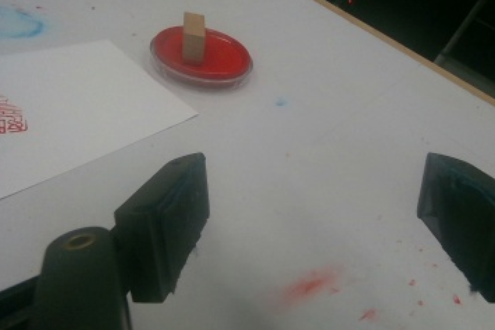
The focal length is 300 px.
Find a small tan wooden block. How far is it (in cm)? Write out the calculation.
Position in the image: (193, 39)
Edges: (193, 63), (195, 14)
Span in pixels = sqrt((195 - 193)^2 + (63 - 14)^2) = 49 px
True span ≈ 3.8 cm
Depth = focal length * true span / span in pixels = 300 * 3.8 / 49 = 23.3 cm
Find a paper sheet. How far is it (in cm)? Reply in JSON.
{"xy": [82, 103], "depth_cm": 18.7}
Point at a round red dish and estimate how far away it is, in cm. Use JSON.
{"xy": [224, 68], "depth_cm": 23.5}
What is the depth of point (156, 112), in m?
0.20
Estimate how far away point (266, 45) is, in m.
0.32
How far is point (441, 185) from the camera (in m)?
0.09
